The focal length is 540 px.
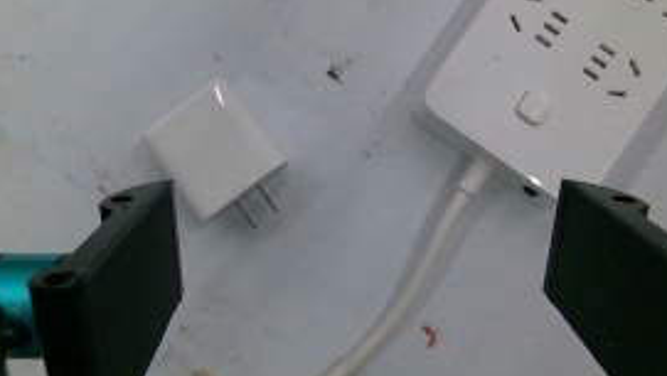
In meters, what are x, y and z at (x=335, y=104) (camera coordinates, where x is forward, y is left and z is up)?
(0.263, -0.001, 0.041)

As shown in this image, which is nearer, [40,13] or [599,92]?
[599,92]

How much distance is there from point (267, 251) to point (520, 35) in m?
0.15

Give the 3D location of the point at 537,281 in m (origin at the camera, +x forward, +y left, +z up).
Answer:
(0.261, -0.099, -0.046)

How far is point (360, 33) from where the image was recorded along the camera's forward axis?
0.27 meters

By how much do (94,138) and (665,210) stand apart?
11.09 inches

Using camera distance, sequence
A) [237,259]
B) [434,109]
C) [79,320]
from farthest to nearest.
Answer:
[237,259]
[434,109]
[79,320]

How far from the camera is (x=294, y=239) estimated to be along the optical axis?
0.849ft

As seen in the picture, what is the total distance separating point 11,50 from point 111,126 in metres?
0.06

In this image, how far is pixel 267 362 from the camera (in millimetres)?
255

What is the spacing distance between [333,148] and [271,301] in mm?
80

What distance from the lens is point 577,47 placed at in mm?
238

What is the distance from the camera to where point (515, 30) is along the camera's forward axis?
23.7 centimetres

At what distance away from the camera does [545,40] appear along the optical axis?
0.780 feet

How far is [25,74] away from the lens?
26.0 cm

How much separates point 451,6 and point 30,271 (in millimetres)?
239

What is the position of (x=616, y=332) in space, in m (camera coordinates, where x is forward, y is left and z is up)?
(0.091, -0.048, -0.025)

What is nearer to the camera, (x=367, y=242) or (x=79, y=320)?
(x=79, y=320)

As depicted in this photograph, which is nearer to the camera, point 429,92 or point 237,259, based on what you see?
point 429,92

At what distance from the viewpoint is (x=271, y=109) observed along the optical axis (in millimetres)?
263

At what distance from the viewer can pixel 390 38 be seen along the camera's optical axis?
26.6 centimetres

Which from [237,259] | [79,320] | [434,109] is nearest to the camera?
[79,320]
